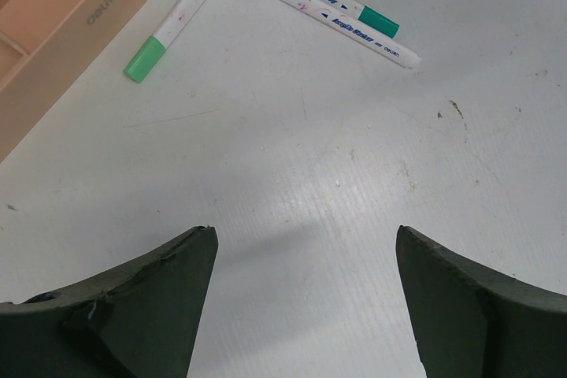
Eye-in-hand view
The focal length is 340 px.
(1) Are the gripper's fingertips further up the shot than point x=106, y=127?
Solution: No
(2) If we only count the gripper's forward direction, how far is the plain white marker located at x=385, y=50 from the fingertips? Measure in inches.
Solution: 6.5 in
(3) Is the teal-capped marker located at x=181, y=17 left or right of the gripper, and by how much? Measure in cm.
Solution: Left by 8.6 cm
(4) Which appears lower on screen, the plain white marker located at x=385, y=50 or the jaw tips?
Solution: The jaw tips
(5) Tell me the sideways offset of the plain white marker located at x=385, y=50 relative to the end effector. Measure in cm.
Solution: Right by 5.9 cm
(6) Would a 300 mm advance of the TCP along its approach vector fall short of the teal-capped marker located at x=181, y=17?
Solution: No
